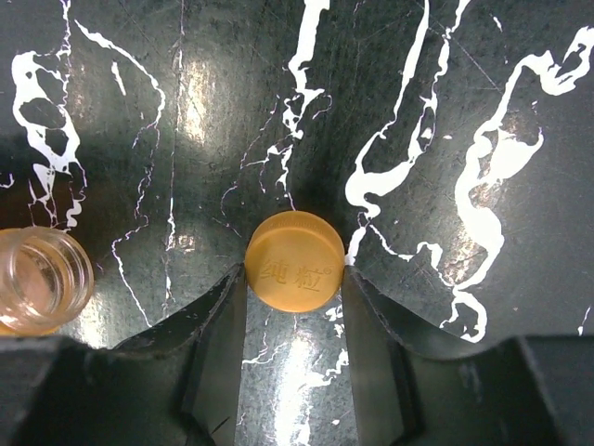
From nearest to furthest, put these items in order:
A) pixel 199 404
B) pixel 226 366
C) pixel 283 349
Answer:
pixel 199 404
pixel 226 366
pixel 283 349

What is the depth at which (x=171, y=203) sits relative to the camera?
14.8 centimetres

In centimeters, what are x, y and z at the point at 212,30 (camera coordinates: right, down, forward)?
(-3.0, -6.6, 12.1)

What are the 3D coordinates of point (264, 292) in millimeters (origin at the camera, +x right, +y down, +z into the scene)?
(-14, 25, 138)

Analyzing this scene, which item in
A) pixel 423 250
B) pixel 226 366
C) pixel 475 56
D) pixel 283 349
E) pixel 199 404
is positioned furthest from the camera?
pixel 283 349

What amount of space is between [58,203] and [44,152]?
0.021 meters

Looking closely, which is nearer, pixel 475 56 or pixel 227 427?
pixel 227 427

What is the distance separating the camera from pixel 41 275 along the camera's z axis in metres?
0.135

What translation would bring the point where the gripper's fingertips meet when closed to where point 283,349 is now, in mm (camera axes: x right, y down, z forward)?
(-6, 39, 23)

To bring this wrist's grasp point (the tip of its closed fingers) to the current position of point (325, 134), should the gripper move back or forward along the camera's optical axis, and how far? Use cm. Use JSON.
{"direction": "back", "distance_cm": 1.8}

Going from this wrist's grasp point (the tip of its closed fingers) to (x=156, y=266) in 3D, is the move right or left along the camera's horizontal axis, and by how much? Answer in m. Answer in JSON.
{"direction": "left", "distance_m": 0.062}

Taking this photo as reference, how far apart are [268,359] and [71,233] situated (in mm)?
106

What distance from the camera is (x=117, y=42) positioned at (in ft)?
0.412

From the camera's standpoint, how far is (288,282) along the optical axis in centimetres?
13.6

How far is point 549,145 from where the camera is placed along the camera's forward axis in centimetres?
12.5

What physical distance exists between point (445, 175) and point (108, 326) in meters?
0.168

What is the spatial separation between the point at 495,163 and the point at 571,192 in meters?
0.031

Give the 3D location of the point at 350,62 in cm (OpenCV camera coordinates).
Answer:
(1.7, -5.5, 12.1)

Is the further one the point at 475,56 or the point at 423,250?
the point at 423,250

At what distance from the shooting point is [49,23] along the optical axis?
125 millimetres

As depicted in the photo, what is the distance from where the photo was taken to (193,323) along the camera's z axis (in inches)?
3.45

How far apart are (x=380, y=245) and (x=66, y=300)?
0.127 m

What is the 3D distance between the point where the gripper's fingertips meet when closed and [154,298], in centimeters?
7.0

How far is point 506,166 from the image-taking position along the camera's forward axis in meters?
0.129

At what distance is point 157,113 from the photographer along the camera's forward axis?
0.134 m

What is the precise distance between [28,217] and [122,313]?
59mm

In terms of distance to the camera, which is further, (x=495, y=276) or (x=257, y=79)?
(x=495, y=276)
